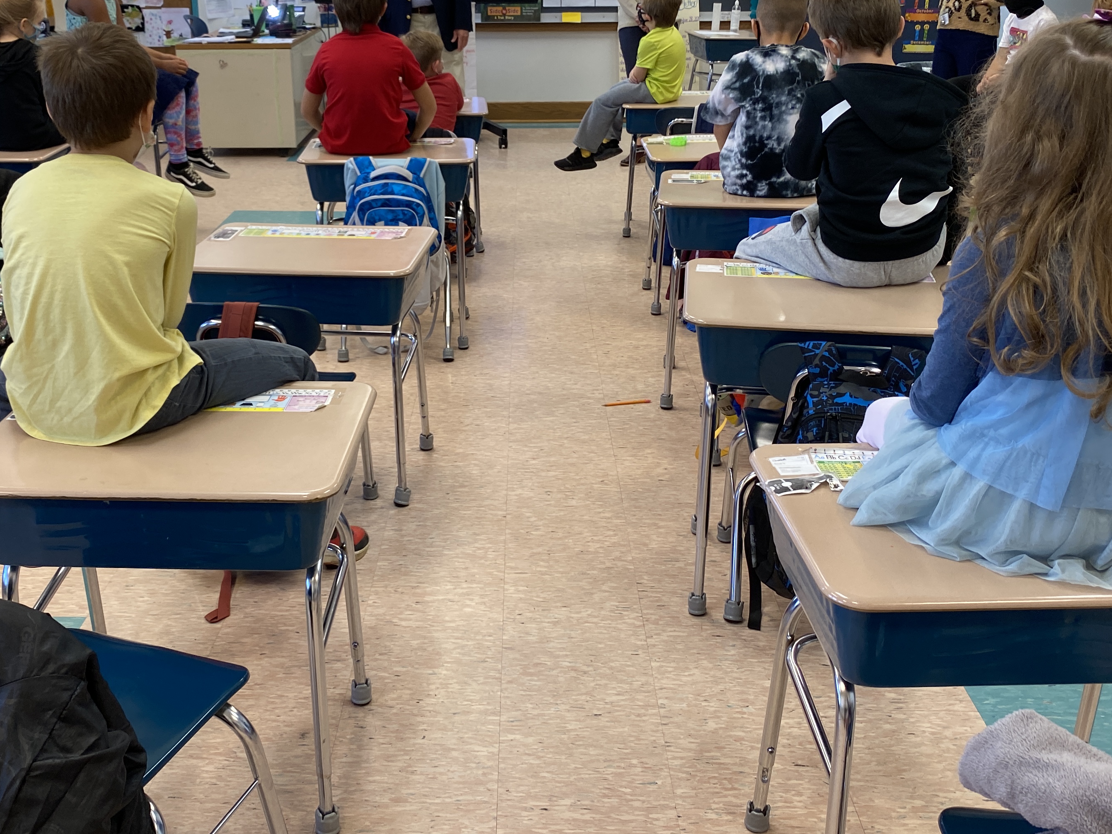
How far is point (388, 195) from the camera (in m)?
3.746
